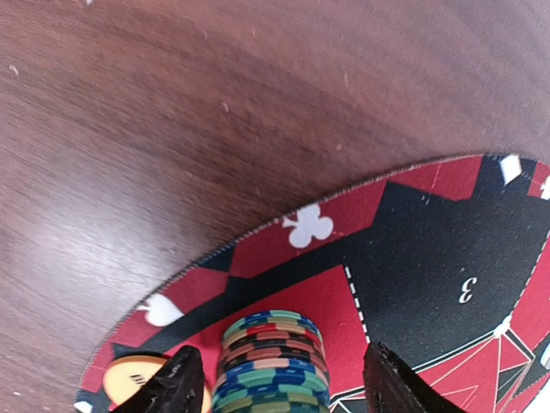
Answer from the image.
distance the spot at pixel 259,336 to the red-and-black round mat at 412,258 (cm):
6.4
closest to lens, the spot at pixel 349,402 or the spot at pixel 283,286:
spot at pixel 283,286
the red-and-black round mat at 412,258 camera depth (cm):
10.4
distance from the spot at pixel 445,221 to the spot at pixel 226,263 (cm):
8.4
